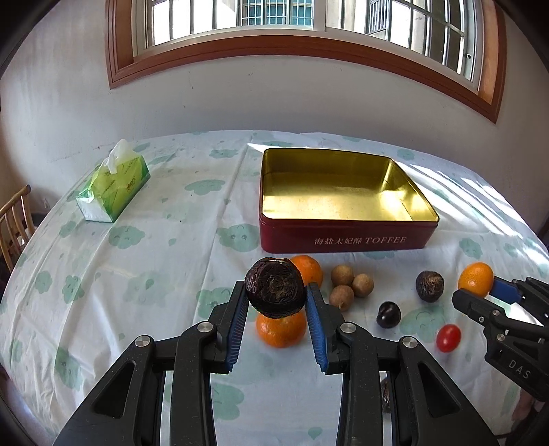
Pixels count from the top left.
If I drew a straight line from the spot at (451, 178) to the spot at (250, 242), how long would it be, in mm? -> approximately 563 mm
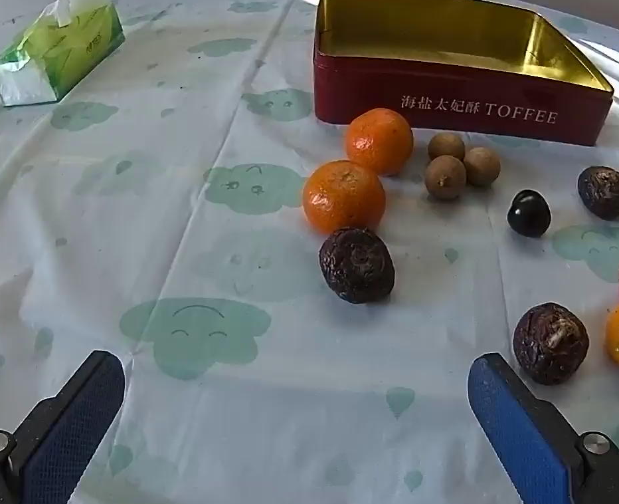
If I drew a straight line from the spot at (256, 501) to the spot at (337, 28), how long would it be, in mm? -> approximately 397 mm
